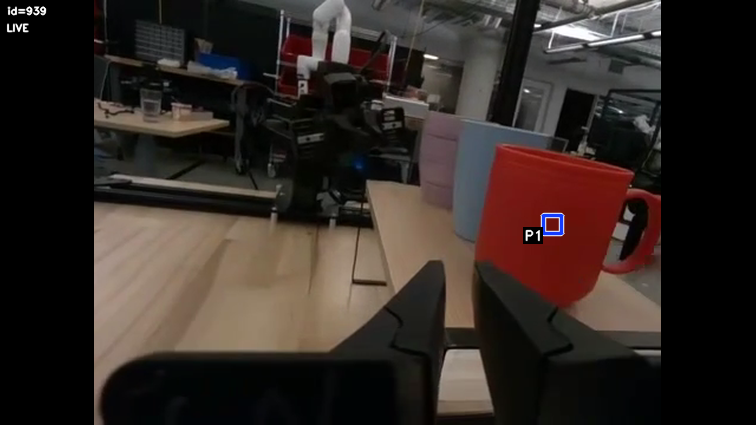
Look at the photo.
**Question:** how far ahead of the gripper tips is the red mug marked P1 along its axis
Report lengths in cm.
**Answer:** Approximately 11.1 centimeters.

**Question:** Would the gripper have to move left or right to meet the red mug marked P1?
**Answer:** Looks like right.

